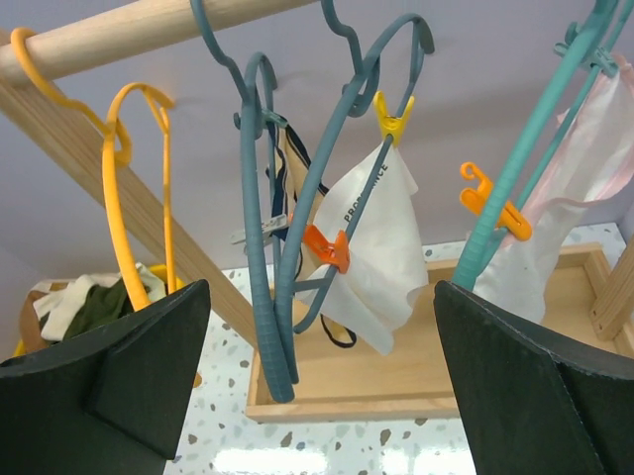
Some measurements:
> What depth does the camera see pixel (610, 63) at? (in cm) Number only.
31.9
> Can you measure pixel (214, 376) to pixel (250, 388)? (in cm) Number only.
12.2
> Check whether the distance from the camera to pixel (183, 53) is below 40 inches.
yes
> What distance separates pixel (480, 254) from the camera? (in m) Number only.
0.241
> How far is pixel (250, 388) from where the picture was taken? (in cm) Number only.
63.0
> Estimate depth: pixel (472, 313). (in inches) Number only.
4.4
